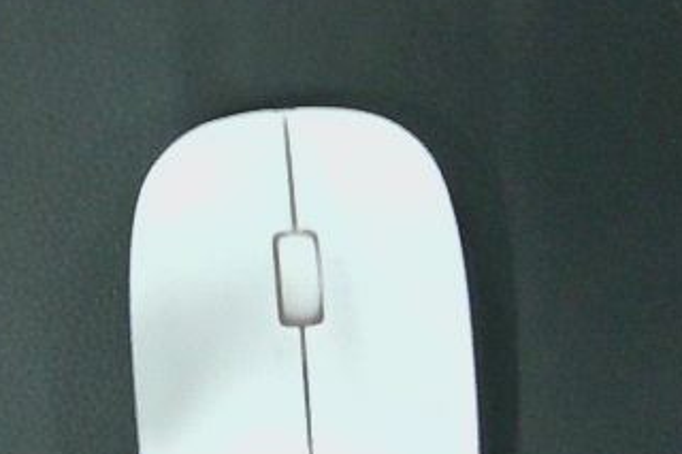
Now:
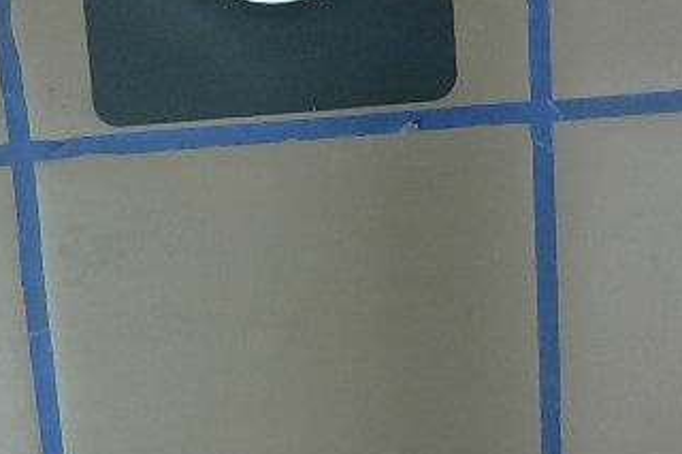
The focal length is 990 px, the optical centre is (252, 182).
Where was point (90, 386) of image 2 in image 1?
out of view
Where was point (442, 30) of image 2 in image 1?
out of view
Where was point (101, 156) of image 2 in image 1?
out of view
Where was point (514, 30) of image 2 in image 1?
out of view
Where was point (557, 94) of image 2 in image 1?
out of view
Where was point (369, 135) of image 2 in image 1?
out of view
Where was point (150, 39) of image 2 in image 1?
out of view
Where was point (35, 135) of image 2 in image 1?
out of view
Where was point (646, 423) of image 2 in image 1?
out of view
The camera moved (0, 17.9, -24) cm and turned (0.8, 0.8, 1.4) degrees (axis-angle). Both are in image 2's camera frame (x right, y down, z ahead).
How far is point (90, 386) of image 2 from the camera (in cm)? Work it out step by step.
In image 1: out of view, so can't triangulate
Depth ≈ 46.3 cm
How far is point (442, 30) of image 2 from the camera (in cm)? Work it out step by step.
In image 1: out of view, so can't triangulate
Depth ≈ 44.2 cm
